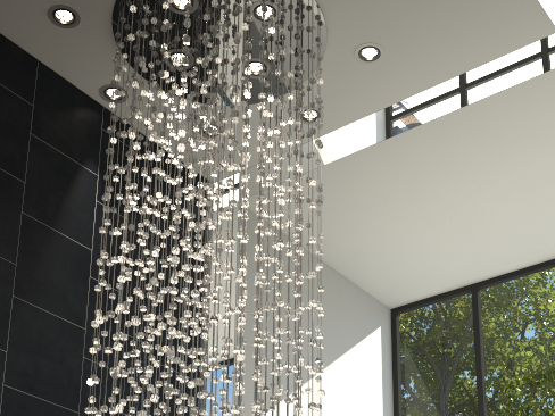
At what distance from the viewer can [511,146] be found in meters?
7.34

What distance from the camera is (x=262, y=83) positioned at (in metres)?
5.75

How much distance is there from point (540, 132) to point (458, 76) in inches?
34.5

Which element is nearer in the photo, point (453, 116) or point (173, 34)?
point (173, 34)

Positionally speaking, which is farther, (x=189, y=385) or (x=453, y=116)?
(x=453, y=116)

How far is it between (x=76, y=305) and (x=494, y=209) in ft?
11.7

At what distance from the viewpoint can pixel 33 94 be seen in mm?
6564

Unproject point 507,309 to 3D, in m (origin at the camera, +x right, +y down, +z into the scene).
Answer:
(2.06, 0.89, 8.75)

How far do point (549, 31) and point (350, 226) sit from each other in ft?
8.26

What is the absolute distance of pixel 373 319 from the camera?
9211 mm

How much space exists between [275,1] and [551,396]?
4.02m

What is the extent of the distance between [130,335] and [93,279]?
434 millimetres

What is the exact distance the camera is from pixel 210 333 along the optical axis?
23.5ft

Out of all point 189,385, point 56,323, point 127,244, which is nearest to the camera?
point 189,385

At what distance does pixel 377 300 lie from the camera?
938 centimetres

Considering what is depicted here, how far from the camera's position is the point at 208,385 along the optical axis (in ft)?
22.8

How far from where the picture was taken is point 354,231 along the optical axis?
8.36 metres

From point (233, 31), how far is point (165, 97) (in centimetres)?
95

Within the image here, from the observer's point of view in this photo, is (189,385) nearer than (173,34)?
Yes

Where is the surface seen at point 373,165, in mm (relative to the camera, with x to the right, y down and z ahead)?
(719, -300, 7577)

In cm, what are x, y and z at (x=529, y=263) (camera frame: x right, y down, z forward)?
(223, 48, 875)

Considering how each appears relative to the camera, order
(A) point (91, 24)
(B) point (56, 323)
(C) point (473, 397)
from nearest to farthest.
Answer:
(B) point (56, 323)
(A) point (91, 24)
(C) point (473, 397)

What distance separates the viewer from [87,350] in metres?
6.13
